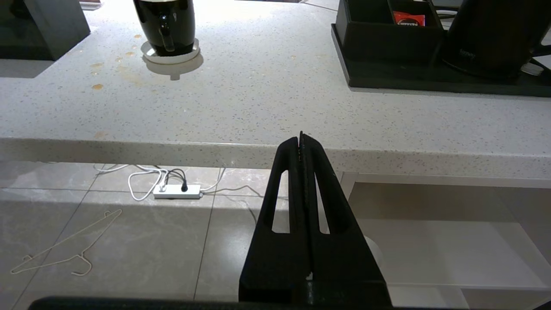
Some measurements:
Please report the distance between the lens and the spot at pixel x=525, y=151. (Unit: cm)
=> around 32.0 cm
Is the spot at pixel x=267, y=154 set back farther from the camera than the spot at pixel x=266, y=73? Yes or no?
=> no
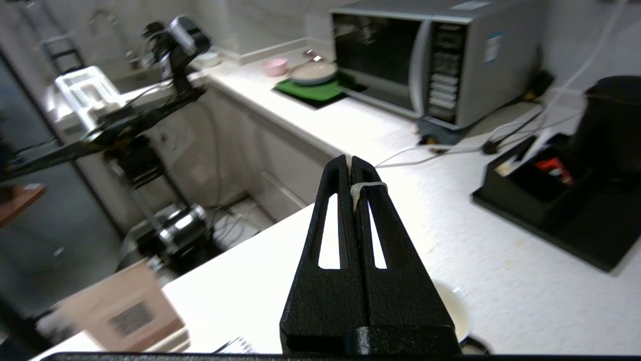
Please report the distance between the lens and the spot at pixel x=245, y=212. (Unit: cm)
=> around 192.6 cm
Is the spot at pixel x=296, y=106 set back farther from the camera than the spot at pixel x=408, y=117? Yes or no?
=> yes
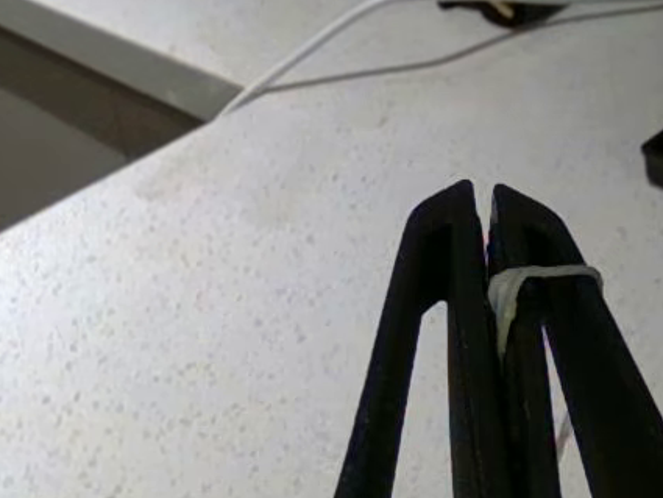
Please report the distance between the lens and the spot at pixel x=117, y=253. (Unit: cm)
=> around 47.6 cm
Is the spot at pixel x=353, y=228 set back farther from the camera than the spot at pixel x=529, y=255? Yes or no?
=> yes
